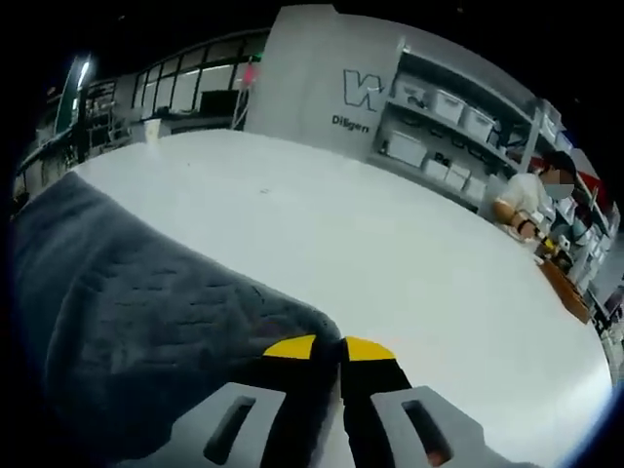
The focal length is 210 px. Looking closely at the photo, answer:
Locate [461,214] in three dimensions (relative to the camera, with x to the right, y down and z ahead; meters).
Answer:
(0.468, -0.096, 0.581)

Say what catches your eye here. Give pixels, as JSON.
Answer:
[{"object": "towel", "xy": [127, 321]}]

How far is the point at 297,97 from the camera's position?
2035 mm

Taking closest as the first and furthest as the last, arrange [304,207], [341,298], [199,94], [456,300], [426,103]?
[341,298]
[456,300]
[304,207]
[426,103]
[199,94]

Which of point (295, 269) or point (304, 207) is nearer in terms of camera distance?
point (295, 269)

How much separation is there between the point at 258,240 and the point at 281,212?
7.0 cm

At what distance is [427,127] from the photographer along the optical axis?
187.7cm

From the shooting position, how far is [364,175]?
0.571 metres

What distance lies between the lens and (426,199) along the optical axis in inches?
22.36

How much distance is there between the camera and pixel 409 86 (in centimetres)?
137.7

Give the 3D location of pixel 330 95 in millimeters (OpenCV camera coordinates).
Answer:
(82, -1783, 2010)

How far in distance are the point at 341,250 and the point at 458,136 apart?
2.558 metres

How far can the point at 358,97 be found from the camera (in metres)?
1.953

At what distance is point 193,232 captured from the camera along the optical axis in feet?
0.577

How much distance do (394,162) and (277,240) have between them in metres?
1.889

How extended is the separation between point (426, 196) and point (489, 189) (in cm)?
88.3

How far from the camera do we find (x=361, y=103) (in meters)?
1.985

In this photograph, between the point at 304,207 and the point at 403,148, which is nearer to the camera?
the point at 304,207
